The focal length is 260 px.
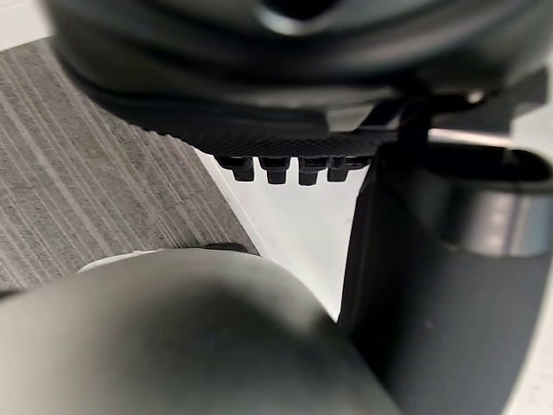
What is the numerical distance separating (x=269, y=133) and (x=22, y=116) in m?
0.71

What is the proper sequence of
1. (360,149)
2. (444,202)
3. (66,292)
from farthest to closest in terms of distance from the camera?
1. (66,292)
2. (360,149)
3. (444,202)

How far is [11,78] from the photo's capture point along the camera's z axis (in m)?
0.49

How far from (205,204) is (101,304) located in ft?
1.86

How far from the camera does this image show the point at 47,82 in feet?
1.69

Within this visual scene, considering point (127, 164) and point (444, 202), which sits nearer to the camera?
point (444, 202)

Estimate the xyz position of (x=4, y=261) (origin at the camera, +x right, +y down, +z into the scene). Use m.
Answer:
(-0.545, 0.078, 0.477)

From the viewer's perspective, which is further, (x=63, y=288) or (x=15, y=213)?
(x=15, y=213)

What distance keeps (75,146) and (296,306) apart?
26.19 inches

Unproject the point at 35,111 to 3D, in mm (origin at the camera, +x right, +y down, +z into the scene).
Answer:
(-510, -218, 505)

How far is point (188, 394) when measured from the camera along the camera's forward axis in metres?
0.04

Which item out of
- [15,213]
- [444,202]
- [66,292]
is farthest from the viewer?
[15,213]

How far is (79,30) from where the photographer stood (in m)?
0.04

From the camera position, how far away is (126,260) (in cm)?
10.8

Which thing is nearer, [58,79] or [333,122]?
[333,122]

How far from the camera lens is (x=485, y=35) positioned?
0.04 m

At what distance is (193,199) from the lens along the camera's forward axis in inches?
24.47

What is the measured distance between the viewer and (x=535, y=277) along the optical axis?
32 mm

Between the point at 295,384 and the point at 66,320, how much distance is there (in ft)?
0.26

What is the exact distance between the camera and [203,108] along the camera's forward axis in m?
0.05

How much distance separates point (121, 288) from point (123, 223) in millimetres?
558

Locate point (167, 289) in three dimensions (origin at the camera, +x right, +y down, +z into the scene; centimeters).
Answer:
(-3.2, 1.8, 6.8)

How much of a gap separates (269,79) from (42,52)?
767mm
